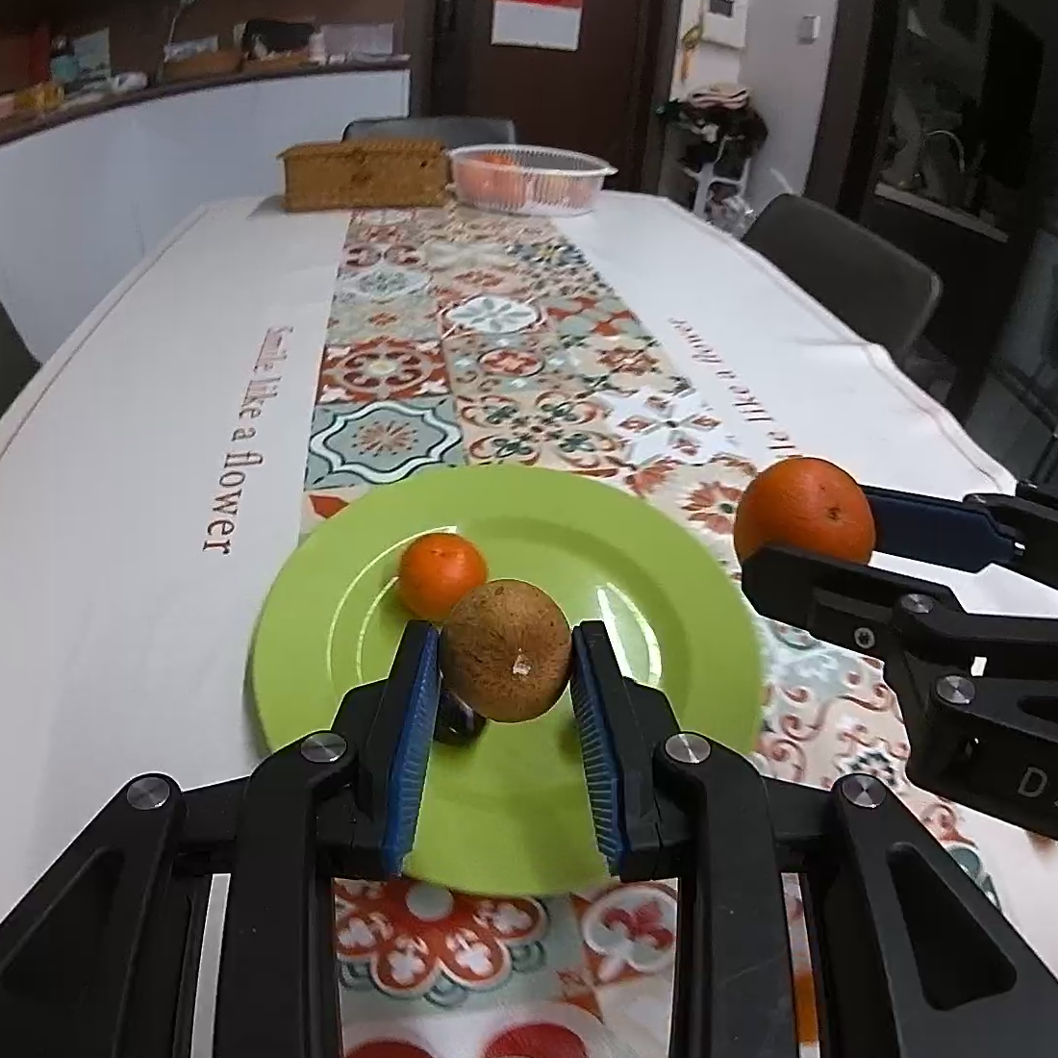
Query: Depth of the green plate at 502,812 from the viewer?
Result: roughly 19.0 cm
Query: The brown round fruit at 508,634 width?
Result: roughly 2.4 cm
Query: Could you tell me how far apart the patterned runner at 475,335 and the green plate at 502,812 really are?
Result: roughly 38.7 cm
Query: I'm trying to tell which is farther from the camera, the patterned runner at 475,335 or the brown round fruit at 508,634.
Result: the patterned runner
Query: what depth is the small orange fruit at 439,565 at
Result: roughly 24.5 cm
